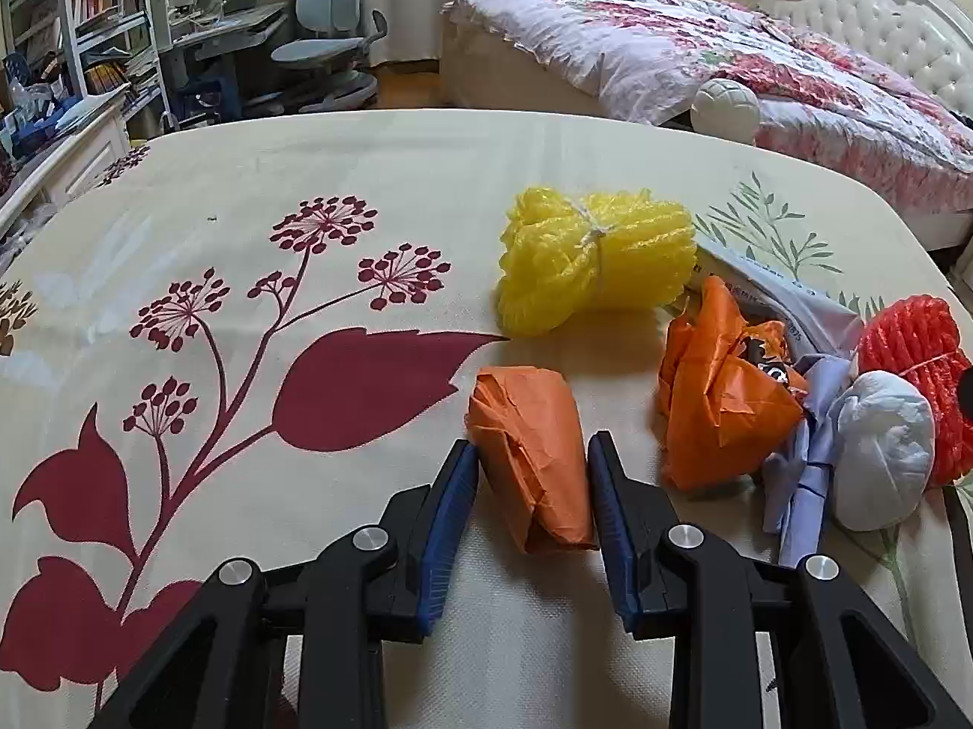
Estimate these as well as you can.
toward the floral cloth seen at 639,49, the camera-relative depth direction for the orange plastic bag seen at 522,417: farther
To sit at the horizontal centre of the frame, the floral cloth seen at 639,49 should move left.
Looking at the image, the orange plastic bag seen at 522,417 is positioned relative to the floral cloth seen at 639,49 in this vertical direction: down.
